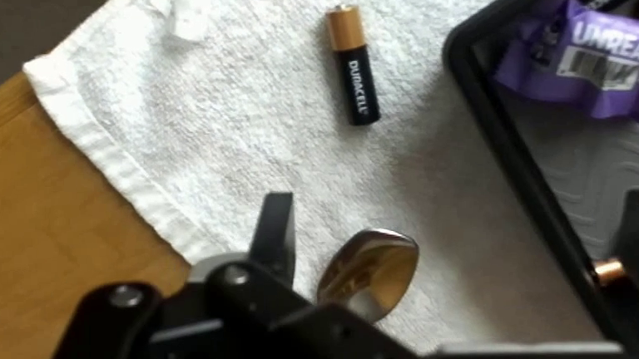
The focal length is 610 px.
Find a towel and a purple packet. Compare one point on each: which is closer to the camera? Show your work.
Towel: pixel (186, 87), depth: about 24.7 cm
Purple packet: pixel (593, 60), depth: about 22.3 cm
Comparison: 22.3 < 24.7
Closer: purple packet
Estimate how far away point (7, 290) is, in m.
0.279
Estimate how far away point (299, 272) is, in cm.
28.1
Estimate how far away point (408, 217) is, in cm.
27.5
